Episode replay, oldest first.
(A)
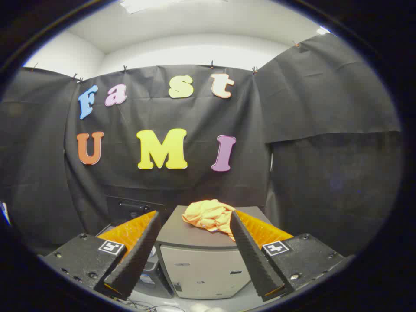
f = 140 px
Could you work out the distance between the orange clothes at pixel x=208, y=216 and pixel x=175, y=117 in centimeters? About 77.8 cm, straight-line.
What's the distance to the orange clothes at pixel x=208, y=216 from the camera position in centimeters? Close to 40.5 cm.
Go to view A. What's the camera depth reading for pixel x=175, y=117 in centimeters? It's roughly 92.5 cm from the lens.
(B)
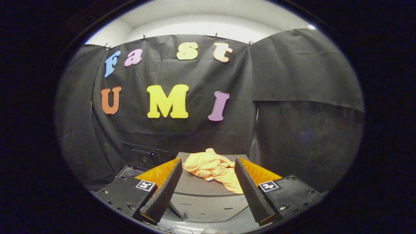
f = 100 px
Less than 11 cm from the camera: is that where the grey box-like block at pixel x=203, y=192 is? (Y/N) N
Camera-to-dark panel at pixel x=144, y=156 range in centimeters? Depth: 50.1 cm.
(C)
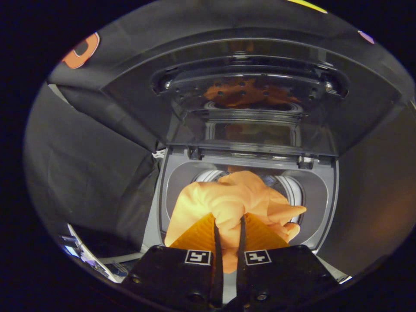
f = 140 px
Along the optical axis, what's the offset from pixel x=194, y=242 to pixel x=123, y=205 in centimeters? 87.1 cm, approximately.
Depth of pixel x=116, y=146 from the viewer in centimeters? I'd say 76.3 cm.
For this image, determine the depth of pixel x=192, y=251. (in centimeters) About 7.0 cm from the camera.
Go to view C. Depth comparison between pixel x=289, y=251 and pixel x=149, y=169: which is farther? Pixel x=149, y=169 is deeper.
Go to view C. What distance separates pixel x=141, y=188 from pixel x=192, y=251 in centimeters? Around 123.1 cm.
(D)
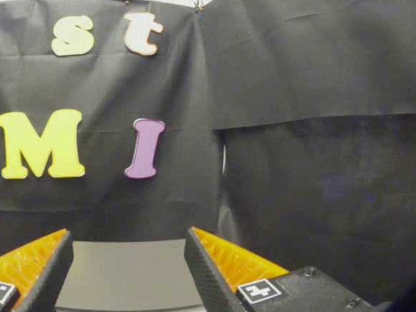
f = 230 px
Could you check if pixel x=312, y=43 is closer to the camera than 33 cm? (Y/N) N
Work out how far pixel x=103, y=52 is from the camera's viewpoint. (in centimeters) Somewhere near 79.7 cm.
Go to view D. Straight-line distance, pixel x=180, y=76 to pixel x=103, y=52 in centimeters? That's roughly 36.9 cm.
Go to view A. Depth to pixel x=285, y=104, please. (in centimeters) About 74.1 cm from the camera.
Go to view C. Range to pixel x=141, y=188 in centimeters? That's 111.6 cm.
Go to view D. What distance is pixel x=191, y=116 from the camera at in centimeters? It's roughly 100.1 cm from the lens.
